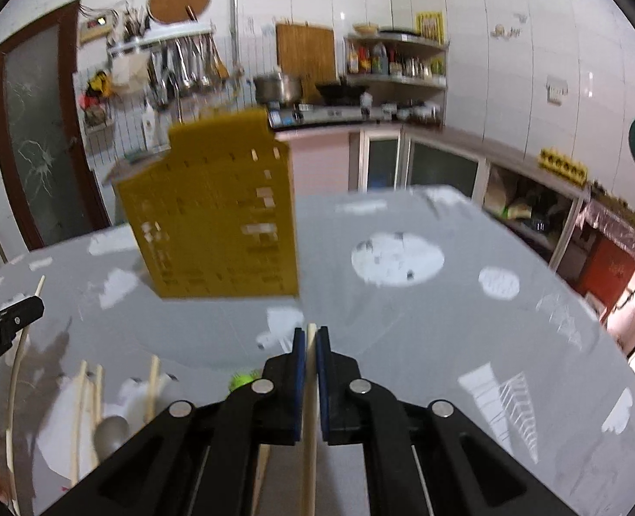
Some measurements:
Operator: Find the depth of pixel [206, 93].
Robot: Roughly 116.7 centimetres.
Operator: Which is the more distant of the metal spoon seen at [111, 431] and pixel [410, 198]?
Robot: Pixel [410, 198] lies farther out.
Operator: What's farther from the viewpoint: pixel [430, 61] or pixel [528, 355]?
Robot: Probably pixel [430, 61].
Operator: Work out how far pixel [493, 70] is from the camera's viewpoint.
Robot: I'd say 112.7 centimetres.
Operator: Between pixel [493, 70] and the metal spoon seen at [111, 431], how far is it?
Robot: I'd say 212.9 centimetres.
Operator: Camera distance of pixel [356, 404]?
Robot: Its depth is about 7.0 centimetres.
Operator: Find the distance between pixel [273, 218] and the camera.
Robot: The depth is 20.7 centimetres.
